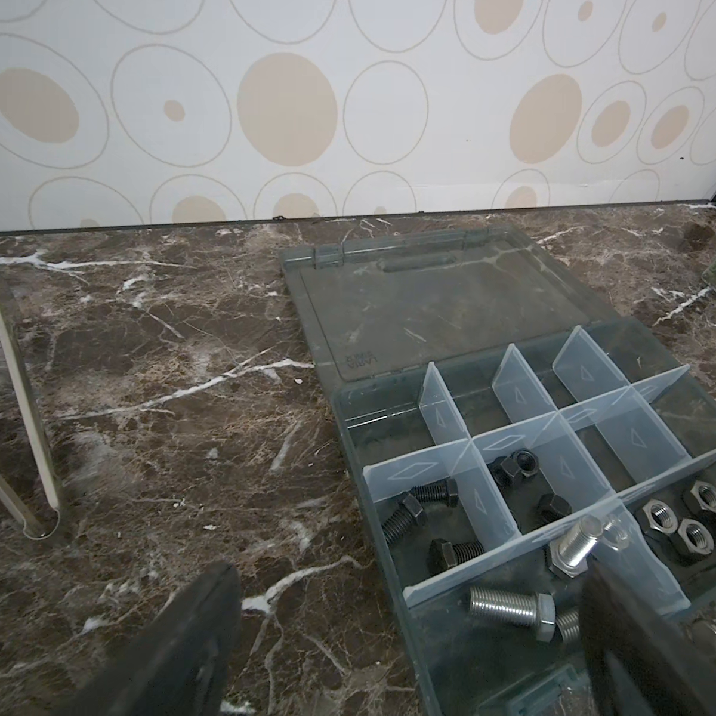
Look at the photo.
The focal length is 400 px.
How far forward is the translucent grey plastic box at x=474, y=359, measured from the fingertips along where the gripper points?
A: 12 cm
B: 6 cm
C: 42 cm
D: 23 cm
D
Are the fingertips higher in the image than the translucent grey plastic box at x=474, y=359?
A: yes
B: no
B
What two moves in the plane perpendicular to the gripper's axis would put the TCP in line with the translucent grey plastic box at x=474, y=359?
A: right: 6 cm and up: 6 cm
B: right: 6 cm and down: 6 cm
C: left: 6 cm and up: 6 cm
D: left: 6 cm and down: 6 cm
B
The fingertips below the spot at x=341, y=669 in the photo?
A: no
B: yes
A
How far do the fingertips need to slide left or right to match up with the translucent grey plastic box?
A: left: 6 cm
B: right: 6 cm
B
